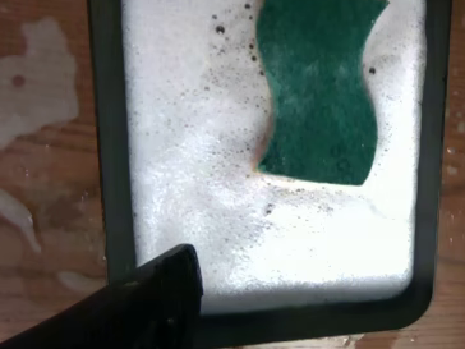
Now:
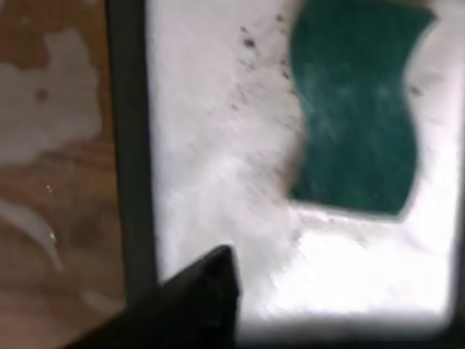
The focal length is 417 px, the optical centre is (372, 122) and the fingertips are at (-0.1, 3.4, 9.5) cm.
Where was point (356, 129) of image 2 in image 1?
[320, 105]
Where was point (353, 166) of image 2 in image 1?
[319, 140]
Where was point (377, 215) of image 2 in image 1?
[343, 185]
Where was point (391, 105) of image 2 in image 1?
[351, 83]
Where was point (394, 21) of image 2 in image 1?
[351, 6]
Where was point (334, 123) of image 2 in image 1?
[299, 100]
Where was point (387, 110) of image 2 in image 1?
[348, 87]
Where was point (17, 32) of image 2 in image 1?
out of view
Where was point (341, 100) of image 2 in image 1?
[306, 78]
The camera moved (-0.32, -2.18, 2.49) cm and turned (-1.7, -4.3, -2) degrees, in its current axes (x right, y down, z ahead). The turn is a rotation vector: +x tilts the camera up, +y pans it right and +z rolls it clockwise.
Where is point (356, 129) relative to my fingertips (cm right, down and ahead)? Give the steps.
Match in image 1: (320, 105)
Lens distortion: small
Without the rotation = (320, 105) rotated by (1.7, 4.3, 2) degrees = (352, 91)
Parallax in y = 91 - 129 = -38 px
Pixels from centre = 91 - 122 = -31 px
Depth = (focal length · move down - pixels from centre · move ahead) / parallax = (417 · (-2.18) - (-31) · 2.49) / (-38) = (-909.06 - (-77.19)) / (-38) = -831.87 / (-38) = 21.9 cm
Right of the camera = (x - centre x) · depth / focal length = (356 - 372) · 21.9 / 417 = -0.8 cm
Down from the camera = (y - centre y) · depth / focal length = (129 - 122) · 21.9 / 417 = 0.4 cm
Offset = (right, down, depth) - fingertips = (-0.8, 0.4, 21.9) - (-0.1, 3.4, 9.5) = (-0.7, -3.0, 12.4) cm
If I closed now, would that point be between the fingertips? no
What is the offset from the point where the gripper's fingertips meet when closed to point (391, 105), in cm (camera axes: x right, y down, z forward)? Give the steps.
Match in image 1: (351, 83)
Lens distortion: small
Without the rotation = (351, 83) rotated by (1.7, 4.3, 2) degrees = (384, 70)
Parallax in y = 70 - 105 = -35 px
Pixels from centre = 70 - 122 = -52 px
Depth = (focal length · move down - pixels from centre · move ahead) / parallax = (417 · (-2.18) - (-52) · 2.49) / (-35) = (-909.06 - (-129.48)) / (-35) = -779.58 / (-35) = 22.3 cm
Right of the camera = (x - centre x) · depth / focal length = (391 - 372) · 22.3 / 417 = 1.0 cm
Down from the camera = (y - centre y) · depth / focal length = (105 - 122) · 22.3 / 417 = -0.9 cm
Offset = (right, down, depth) - fingertips = (1.0, -0.9, 22.3) - (-0.1, 3.4, 9.5) = (1.1, -4.3, 12.8) cm
If I closed now, would that point be between the fingertips? no
